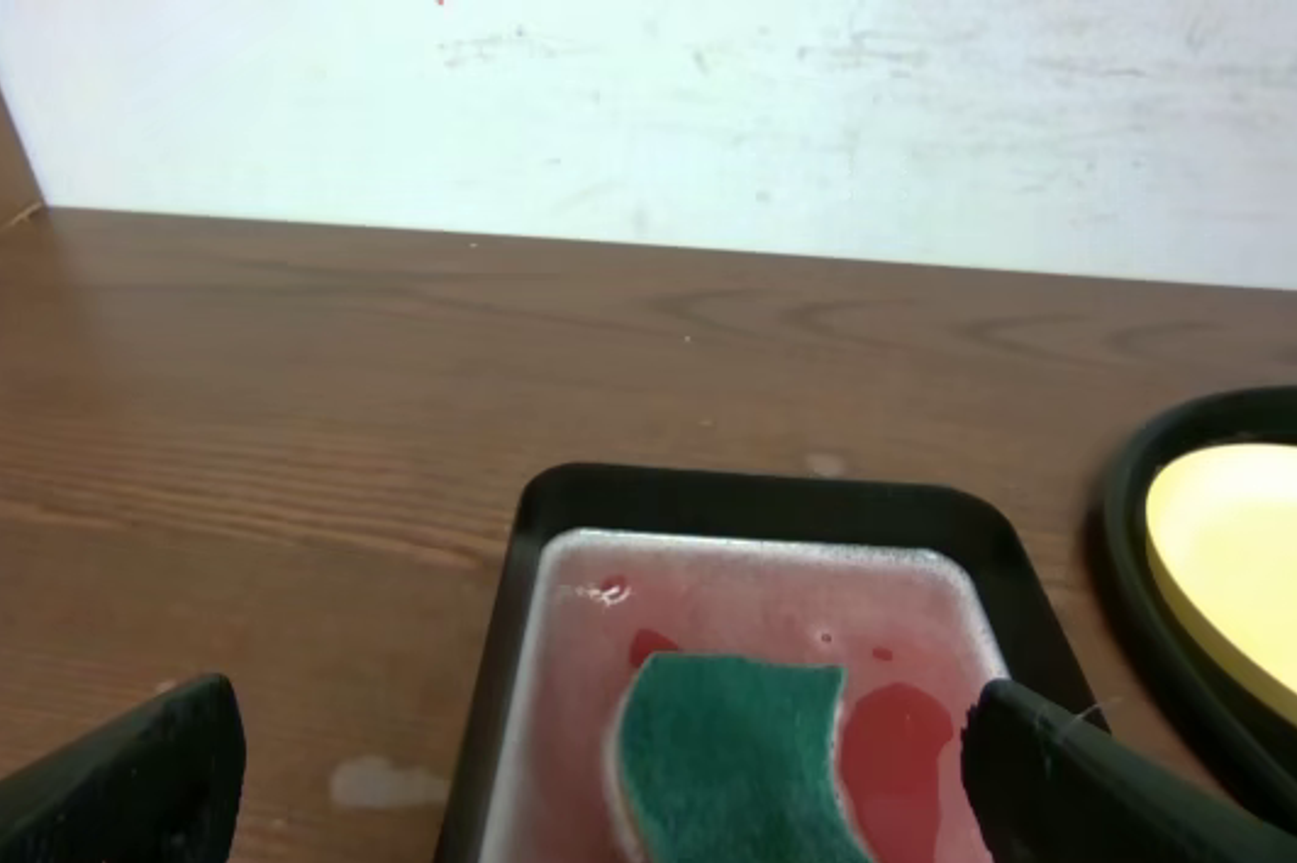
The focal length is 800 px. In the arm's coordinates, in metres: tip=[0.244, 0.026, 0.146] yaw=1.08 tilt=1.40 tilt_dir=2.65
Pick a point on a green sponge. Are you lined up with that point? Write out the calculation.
Green sponge: pixel (735, 756)
Where the gripper would land, going straight down: below the picture
Gap right in the picture ~ 0.042 m
Gap up in the picture ~ 0.077 m
Picture right, in the arm's axes = (cos(yaw), sin(yaw)) = (cos(1.08), sin(1.08)) = (0.471, 0.882)
Picture up, in the arm's axes = (-sin(yaw), cos(yaw)) = (-0.882, 0.471)
Move = gap right * picture right + gap up * picture up = 0.042 * (0.471, 0.882) + 0.077 * (-0.882, 0.471) = (-0.048, 0.073) m
New position = tip + move = (0.244, 0.026) + (-0.048, 0.073) = (0.196, 0.099) m
Length of the move = sqrt((-0.048)**2 + 0.073**2) = 0.087 m
Lined up (within 0.02 m)? 0.087 >= 0.02, so no
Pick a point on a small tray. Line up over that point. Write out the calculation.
Small tray: pixel (527, 527)
Where the gripper would land, going straight down: below the picture
Gap right in the picture ~ -0.028 m
Gap up in the picture ~ 0.180 m
Picture right, in the arm's axes = (cos(yaw), sin(yaw)) = (cos(1.08), sin(1.08)) = (0.471, 0.882)
Picture up, in the arm's axes = (-sin(yaw), cos(yaw)) = (-0.882, 0.471)
Move = gap right * picture right + gap up * picture up = -0.028 * (0.471, 0.882) + 0.180 * (-0.882, 0.471) = (-0.172, 0.060) m
New position = tip + move = (0.244, 0.026) + (-0.172, 0.060) = (0.072, 0.086) m
Length of the move = sqrt((-0.172)**2 + 0.060**2) = 0.182 m
Lined up before moving (within 0.02 m)? 0.182 >= 0.02, so no
